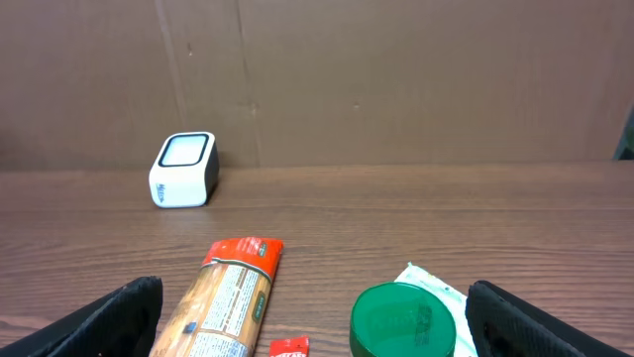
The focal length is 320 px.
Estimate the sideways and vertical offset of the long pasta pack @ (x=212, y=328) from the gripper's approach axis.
8.4 cm left / 15.0 cm down
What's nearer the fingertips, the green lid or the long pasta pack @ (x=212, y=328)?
green lid
